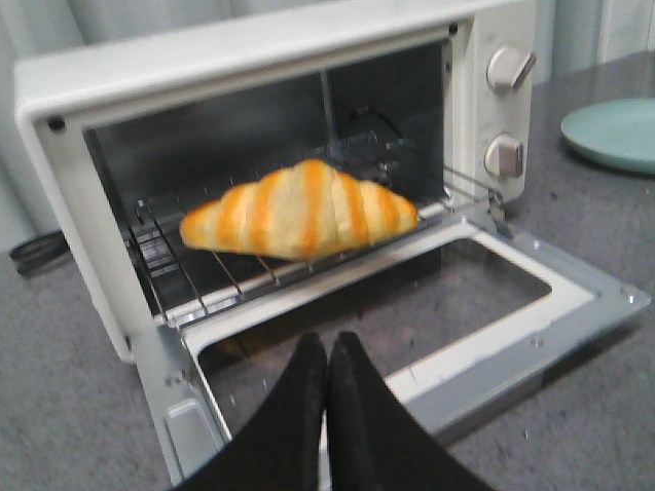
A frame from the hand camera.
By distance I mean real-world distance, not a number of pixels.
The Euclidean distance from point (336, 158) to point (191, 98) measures 265 millimeters.
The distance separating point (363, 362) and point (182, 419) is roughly 219 millimeters.
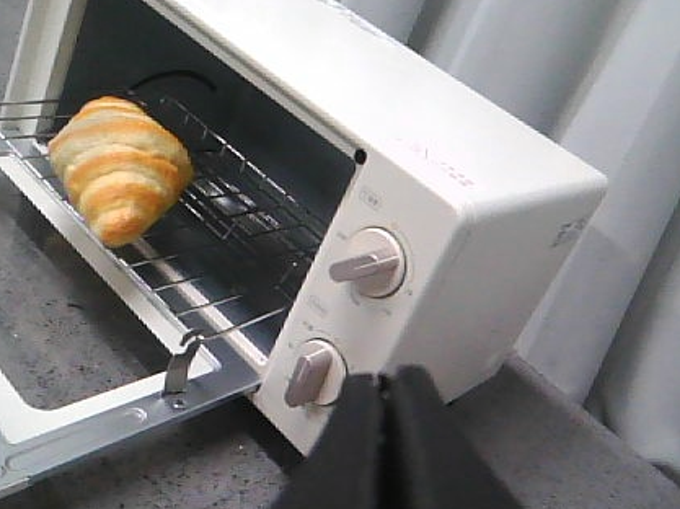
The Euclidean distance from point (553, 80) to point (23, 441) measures 498 millimeters.
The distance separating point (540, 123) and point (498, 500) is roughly 649 millimeters.
